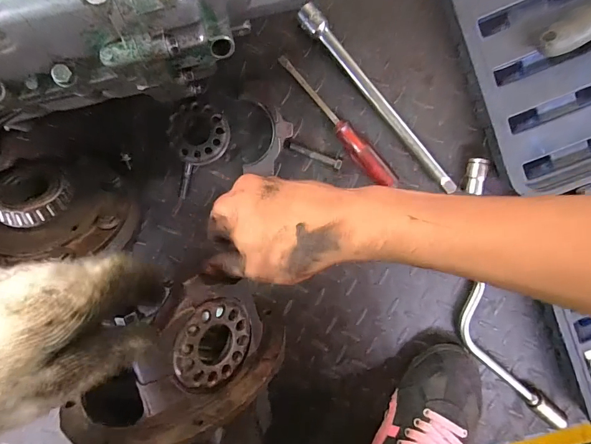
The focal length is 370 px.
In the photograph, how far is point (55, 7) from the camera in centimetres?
23.0

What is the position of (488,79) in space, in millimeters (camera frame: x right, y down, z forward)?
(195, -144, 372)

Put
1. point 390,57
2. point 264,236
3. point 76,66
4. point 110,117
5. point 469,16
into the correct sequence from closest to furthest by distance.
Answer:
point 264,236, point 76,66, point 469,16, point 390,57, point 110,117

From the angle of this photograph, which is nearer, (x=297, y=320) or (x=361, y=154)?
(x=361, y=154)

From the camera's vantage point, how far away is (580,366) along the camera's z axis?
1.306 feet

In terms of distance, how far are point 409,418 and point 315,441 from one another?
0.403 feet

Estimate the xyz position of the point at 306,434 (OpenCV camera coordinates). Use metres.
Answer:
(0.013, 0.263, 0.454)

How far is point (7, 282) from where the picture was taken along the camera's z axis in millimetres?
200

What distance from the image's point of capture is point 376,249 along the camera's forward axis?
7.53 inches

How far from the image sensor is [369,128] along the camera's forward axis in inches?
16.16

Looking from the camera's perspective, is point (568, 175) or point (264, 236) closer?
point (264, 236)

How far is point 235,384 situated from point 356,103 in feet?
1.008

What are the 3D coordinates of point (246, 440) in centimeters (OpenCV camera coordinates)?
(-5.2, 23.0, 38.8)

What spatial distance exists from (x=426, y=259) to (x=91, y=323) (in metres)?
0.188

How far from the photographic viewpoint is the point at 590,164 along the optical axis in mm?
384

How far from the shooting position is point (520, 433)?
0.457 metres

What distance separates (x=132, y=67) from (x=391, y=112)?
252mm

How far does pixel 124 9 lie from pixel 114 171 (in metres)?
0.194

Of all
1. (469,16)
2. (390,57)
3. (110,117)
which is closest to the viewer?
(469,16)

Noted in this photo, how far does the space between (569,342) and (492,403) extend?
0.119 meters

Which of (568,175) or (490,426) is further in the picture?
(490,426)

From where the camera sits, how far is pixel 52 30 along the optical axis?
24.7 cm

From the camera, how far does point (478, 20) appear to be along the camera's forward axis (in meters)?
0.367
